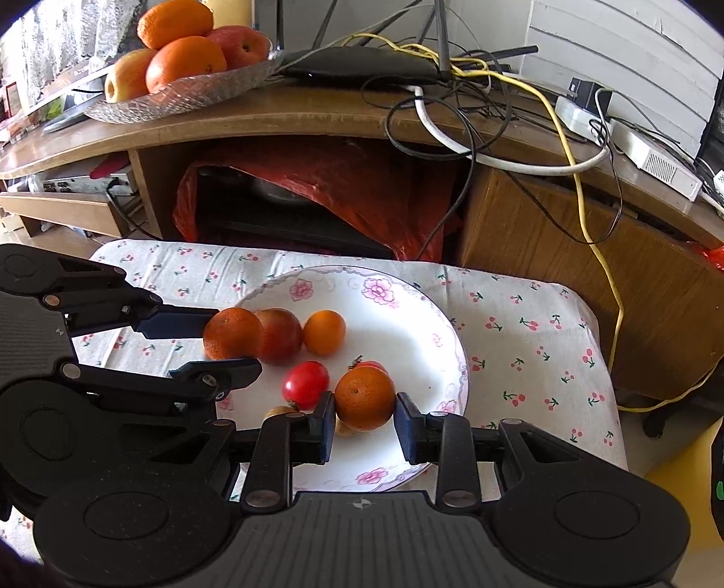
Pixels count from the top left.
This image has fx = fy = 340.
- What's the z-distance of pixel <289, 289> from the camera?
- 0.265 m
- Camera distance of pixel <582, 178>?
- 0.223 m
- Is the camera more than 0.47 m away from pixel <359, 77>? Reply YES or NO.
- NO
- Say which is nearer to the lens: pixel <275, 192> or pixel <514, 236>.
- Pixel <514, 236>
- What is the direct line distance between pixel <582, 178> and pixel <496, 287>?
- 0.131 m
